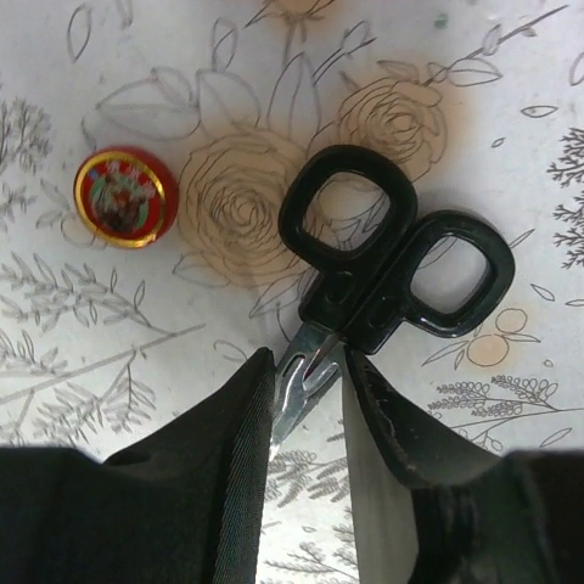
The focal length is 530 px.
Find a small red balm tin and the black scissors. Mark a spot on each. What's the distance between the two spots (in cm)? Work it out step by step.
Small red balm tin: at (125, 185), depth ≈ 13.2 cm
Black scissors: at (358, 303), depth ≈ 14.3 cm
Difference in the image plane ≈ 6.6 cm
Depth difference = 14.3 - 13.2 = 1.1 cm
Total distance = √(difference in the image plane² + depth difference²) = √(6.6² + 1.1²) = 6.7 cm
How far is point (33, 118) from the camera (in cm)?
13.3
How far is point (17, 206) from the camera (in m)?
0.143
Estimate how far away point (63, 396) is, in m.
0.169
